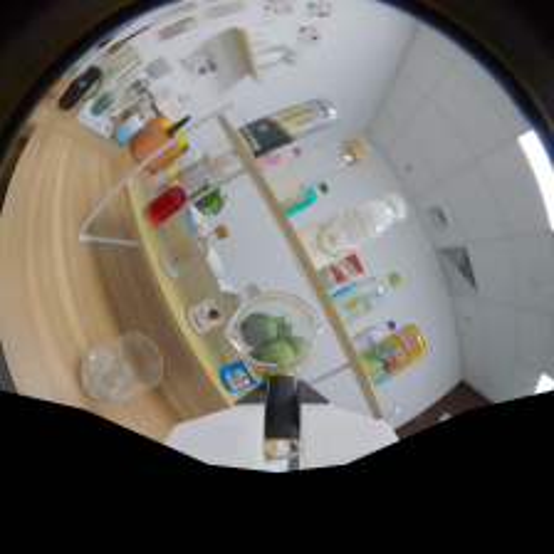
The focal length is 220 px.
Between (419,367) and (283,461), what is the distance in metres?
2.311

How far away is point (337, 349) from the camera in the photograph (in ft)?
6.791

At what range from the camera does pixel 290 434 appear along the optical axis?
0.306ft

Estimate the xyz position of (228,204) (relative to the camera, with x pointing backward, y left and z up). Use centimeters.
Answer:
(-207.3, 49.2, 75.9)

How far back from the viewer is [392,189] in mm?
1953

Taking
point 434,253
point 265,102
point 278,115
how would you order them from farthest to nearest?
1. point 434,253
2. point 265,102
3. point 278,115

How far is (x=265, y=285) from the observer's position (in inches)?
82.28

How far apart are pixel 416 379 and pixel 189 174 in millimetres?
2936

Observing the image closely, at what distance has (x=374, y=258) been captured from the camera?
6.568 feet

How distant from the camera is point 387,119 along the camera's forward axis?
1436 millimetres

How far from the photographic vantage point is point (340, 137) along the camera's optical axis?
1.848 m

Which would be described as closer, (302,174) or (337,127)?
(302,174)

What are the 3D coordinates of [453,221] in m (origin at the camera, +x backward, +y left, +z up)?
(-1.419, -1.622, 0.527)

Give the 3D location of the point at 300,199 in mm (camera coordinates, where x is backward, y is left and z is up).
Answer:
(-344, -39, 133)

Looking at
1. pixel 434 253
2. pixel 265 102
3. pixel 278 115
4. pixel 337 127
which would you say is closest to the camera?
pixel 278 115

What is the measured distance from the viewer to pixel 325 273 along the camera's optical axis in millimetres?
2042

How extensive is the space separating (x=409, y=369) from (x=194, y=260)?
104.82 inches

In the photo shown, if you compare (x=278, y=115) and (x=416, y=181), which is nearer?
(x=278, y=115)

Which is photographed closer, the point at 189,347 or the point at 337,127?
the point at 189,347

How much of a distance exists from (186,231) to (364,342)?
15.40 inches

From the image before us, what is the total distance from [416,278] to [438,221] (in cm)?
66.9

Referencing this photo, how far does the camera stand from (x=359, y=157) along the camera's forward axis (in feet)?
0.775

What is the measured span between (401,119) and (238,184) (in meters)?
1.743
